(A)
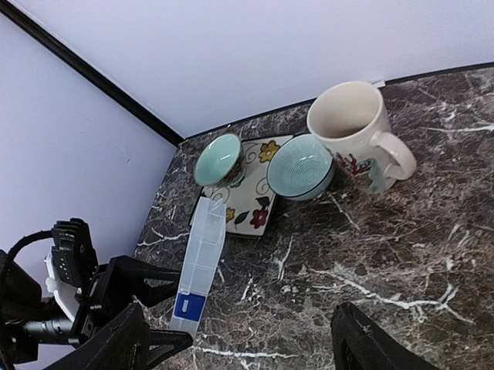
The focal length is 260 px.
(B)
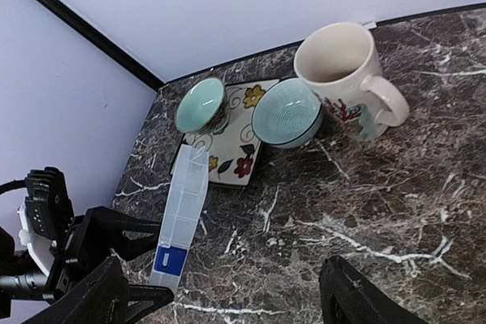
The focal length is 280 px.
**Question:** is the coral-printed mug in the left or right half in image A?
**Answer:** right

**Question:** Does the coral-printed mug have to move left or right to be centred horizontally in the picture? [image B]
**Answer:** left

